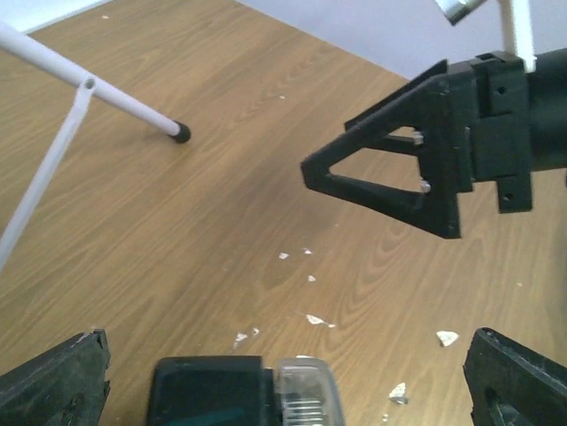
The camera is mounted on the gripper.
How much more distant from the viewpoint is the spot at column 26, row 77 than the spot at column 515, row 304?
Around 88 millimeters, I think.

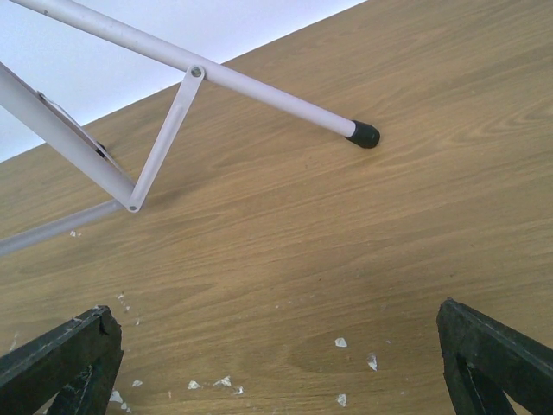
How much more distant from the viewpoint is the spot at column 361, row 150 than the spot at column 539, row 135?
Around 57 millimeters, I think.

